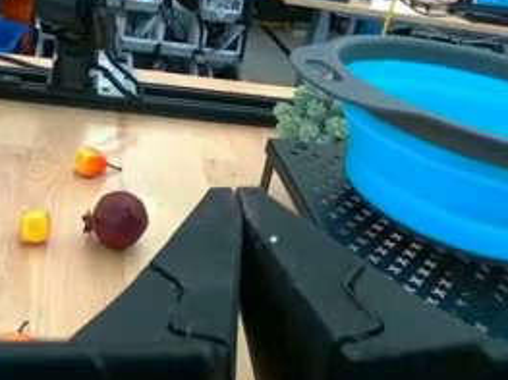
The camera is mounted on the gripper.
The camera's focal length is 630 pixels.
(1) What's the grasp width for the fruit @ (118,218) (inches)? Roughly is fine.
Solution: 2 inches
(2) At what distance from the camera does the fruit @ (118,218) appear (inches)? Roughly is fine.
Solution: 20 inches
